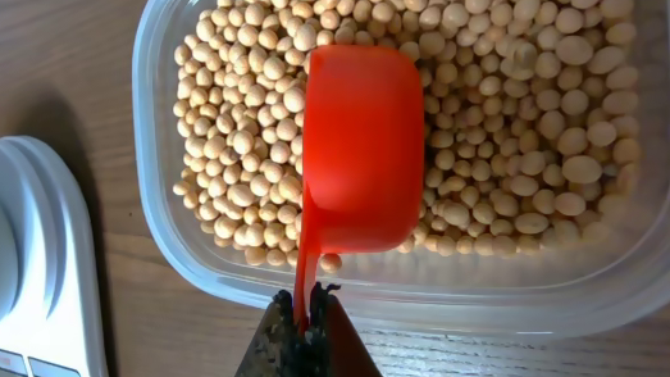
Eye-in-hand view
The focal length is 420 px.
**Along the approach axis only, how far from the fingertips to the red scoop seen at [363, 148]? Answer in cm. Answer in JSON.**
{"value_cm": 2.6}

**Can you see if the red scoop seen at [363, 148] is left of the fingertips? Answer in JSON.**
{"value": false}

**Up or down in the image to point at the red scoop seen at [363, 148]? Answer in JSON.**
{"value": "up"}

